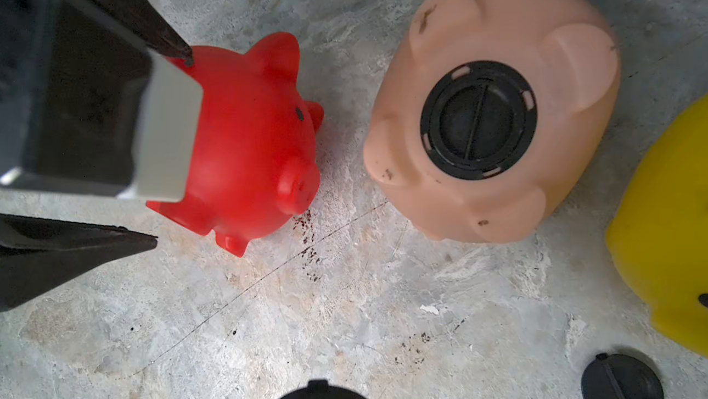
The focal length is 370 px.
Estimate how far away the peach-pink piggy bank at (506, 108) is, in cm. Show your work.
Real size ≈ 8.8 cm
Edge pixels: (395, 55), (594, 150)
Size in the image = √((594 − 395)² + (150 − 55)²) = 221 px
Depth = focal length × real size / size in the image = 370 × 8.8 / 221 = 14.7 cm
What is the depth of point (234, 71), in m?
0.188
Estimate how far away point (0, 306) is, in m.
0.134
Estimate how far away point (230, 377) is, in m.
0.271
